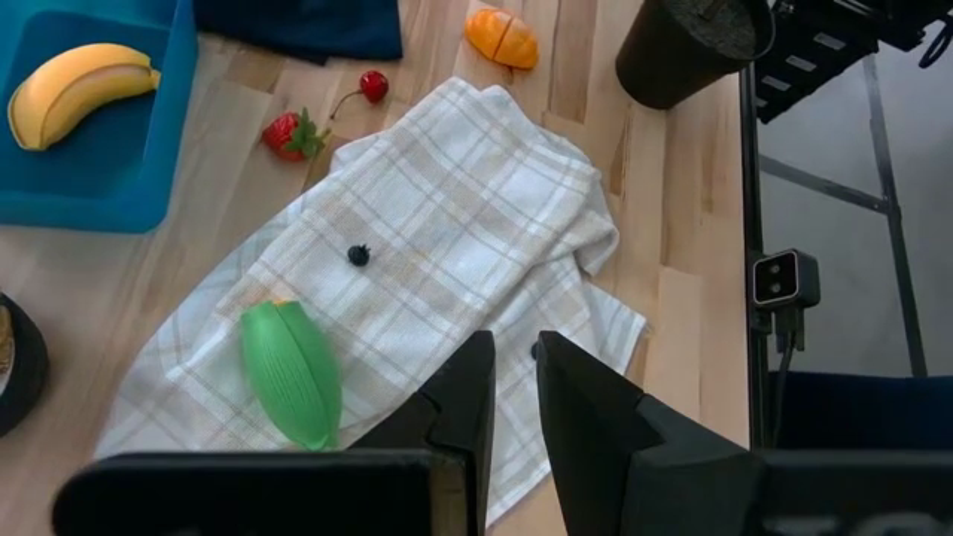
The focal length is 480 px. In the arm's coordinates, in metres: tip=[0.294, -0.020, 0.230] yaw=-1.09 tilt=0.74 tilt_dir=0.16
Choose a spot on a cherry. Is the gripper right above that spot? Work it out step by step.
Cherry: at (373, 85)
Where the gripper would land: (396, 417)
Gap right in the image ≈ -0.036 m
Gap up in the image ≈ 0.255 m
Image right, in the arm's axes = (cos(yaw), sin(yaw)) = (cos(-1.09), sin(-1.09)) = (0.462, -0.887)
Image up, in the arm's axes = (-sin(yaw), cos(yaw)) = (0.887, 0.462)
Move = gap right × image right + gap up × image up = -0.036 × (0.462, -0.887) + 0.255 × (0.887, 0.462) = (0.210, 0.150) m
Target = tip + move = (0.294, -0.020) + (0.210, 0.150) = (0.504, 0.130) m
Length of the move = √(0.210² + 0.150²) = 0.258 m
Lined up (within 0.02 m)? 0.258 ≥ 0.02, so no
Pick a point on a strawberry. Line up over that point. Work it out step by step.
Strawberry: at (286, 134)
Where the gripper would land: (396, 417)
Gap right in the image ≈ -0.093 m
Gap up in the image ≈ 0.192 m
Image right, in the arm's axes = (cos(yaw), sin(yaw)) = (cos(-1.09), sin(-1.09)) = (0.462, -0.887)
Image up, in the arm's axes = (-sin(yaw), cos(yaw)) = (0.887, 0.462)
Move = gap right × image right + gap up × image up = -0.093 × (0.462, -0.887) + 0.192 × (0.887, 0.462) = (0.127, 0.171) m
Target = tip + move = (0.294, -0.020) + (0.127, 0.171) = (0.421, 0.151) m
Length of the move = √(0.127² + 0.171²) = 0.213 m
Lined up before moving (within 0.02 m)? 0.213 ≥ 0.02, so no
